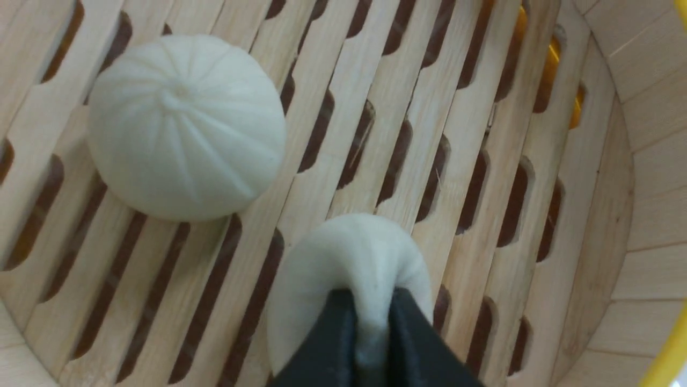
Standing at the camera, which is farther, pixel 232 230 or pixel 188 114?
pixel 232 230

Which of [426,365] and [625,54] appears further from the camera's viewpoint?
[625,54]

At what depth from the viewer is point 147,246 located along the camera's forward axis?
5.77 inches

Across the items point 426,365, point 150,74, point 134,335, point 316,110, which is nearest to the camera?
point 426,365

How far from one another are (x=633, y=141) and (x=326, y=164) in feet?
0.343

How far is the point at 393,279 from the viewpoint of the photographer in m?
0.108

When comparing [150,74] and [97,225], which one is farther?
[97,225]

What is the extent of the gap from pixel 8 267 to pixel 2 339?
23 mm

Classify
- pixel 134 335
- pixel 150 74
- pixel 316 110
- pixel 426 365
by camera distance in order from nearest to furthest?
pixel 426 365 < pixel 150 74 < pixel 134 335 < pixel 316 110

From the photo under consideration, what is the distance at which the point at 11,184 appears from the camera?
0.468 feet

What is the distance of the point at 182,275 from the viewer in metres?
0.147

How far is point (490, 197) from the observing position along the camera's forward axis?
167mm

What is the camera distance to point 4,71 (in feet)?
0.475

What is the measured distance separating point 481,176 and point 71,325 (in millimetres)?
137

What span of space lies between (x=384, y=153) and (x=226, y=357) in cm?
8.2

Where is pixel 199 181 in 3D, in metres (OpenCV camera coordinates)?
(-0.038, -0.005, 0.127)

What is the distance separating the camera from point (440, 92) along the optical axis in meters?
0.171

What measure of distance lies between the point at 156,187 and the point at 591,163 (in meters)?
0.143

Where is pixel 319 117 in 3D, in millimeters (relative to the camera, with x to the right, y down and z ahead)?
(-9, -28, 163)

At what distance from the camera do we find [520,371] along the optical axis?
0.157 metres

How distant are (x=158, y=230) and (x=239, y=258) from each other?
1.01 inches

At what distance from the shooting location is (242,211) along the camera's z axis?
153mm

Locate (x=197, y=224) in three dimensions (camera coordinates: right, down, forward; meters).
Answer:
(-0.046, 0.008, 0.150)
